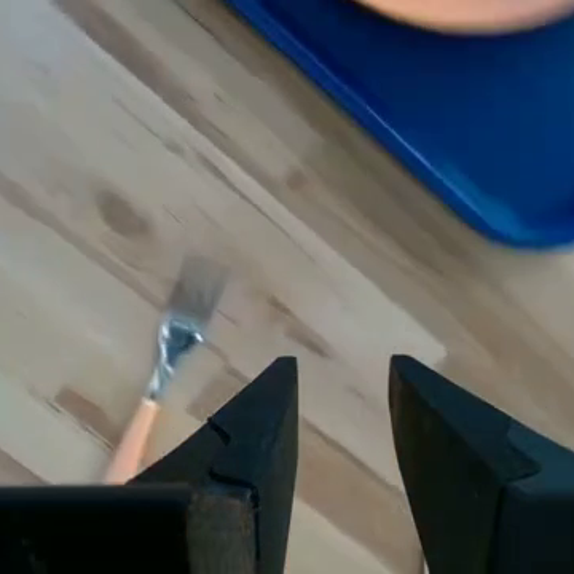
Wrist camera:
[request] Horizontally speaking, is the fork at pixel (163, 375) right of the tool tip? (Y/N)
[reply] N
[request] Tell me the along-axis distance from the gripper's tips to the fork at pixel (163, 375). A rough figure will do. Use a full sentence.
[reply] The fork at pixel (163, 375) lies ahead of the gripper tips, along the gripper axis, by 18 centimetres.
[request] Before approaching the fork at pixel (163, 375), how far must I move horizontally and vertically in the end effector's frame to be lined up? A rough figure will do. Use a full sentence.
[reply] The in-plane displacement from the gripper axis to the fork at pixel (163, 375) amounts to 9 centimetres left and 10 centimetres down.
